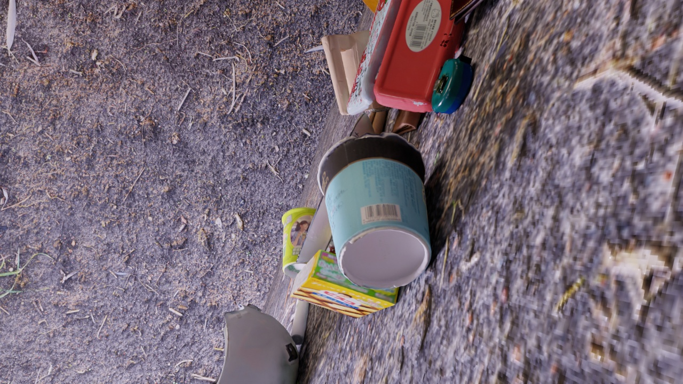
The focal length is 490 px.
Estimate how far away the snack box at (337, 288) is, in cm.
52.6
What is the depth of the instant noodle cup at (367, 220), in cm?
45.2
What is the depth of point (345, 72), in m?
0.64
